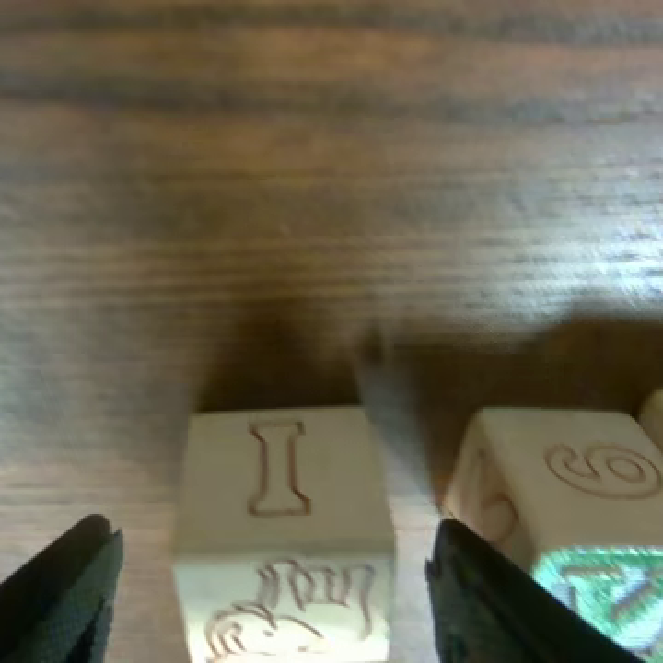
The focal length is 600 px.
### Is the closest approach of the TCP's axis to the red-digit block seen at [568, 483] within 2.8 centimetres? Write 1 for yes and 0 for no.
0

